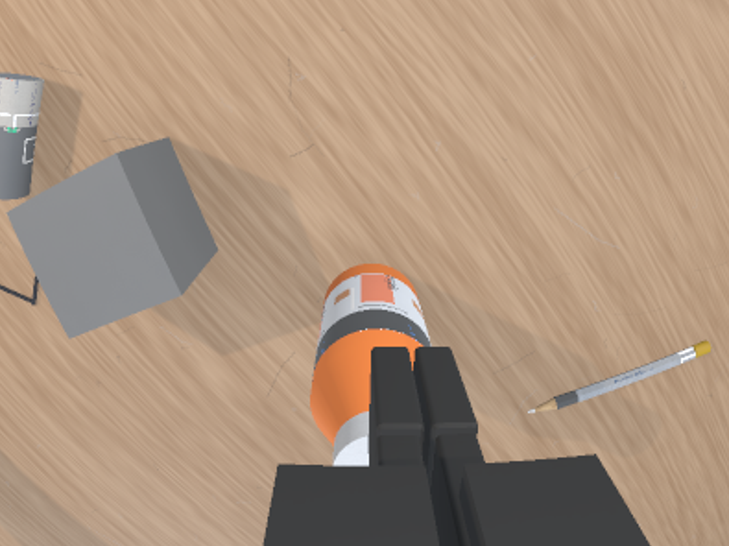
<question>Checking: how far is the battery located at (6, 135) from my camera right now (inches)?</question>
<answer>It's roughly 8.6in from the lens.</answer>
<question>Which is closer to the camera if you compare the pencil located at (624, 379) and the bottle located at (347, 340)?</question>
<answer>Closer: the bottle</answer>
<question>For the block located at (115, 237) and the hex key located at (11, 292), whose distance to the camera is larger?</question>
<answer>The hex key is further.</answer>
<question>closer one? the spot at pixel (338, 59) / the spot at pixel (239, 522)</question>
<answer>Going with the spot at pixel (338, 59).</answer>
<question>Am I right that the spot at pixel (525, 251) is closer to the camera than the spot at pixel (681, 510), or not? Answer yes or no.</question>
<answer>Yes</answer>
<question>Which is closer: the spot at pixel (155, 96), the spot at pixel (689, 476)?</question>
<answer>The spot at pixel (155, 96) is the nearer one.</answer>
